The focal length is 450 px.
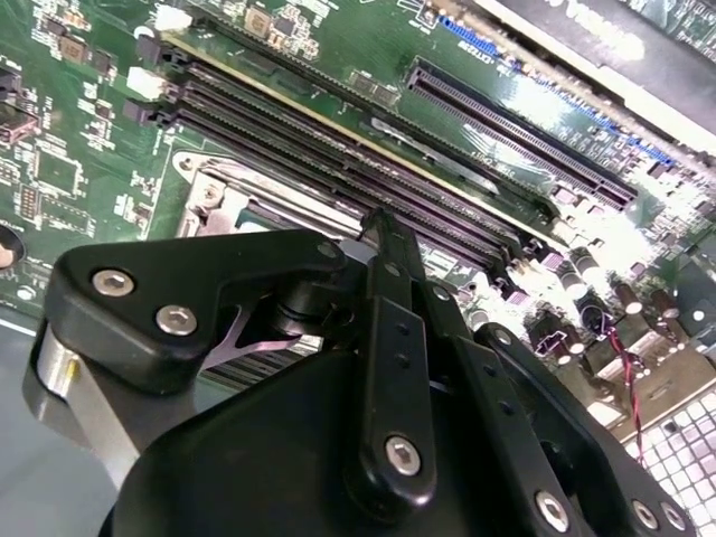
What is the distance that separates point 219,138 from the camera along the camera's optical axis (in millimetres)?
156

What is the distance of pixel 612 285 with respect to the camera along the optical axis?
18.8 cm

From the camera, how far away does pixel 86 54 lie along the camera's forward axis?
0.15 metres

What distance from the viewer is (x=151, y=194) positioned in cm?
17.7

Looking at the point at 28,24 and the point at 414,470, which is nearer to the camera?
the point at 414,470

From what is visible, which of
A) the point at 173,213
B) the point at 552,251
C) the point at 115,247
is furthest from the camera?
the point at 173,213

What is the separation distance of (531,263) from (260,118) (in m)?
0.11

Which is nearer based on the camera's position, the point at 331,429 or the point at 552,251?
the point at 331,429

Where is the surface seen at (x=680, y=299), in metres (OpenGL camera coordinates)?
(0.137, -0.015, -0.186)

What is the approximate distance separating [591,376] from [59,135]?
24.2 cm

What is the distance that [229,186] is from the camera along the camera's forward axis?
16.7 cm

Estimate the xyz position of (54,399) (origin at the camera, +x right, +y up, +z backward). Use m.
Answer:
(-0.055, -0.025, -0.080)

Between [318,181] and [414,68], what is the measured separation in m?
0.05

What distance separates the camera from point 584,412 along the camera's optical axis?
0.10 m

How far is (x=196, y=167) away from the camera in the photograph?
16.7cm

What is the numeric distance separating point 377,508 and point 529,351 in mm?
75

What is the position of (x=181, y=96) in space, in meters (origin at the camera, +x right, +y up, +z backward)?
(-0.058, 0.056, -0.147)

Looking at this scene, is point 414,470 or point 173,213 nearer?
point 414,470

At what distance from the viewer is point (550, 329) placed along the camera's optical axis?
7.58 inches

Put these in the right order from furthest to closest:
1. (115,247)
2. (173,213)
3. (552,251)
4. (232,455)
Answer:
(173,213) → (552,251) → (115,247) → (232,455)

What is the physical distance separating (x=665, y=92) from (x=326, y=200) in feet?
0.38

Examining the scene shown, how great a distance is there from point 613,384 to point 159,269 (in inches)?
7.83

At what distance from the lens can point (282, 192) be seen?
0.17 m
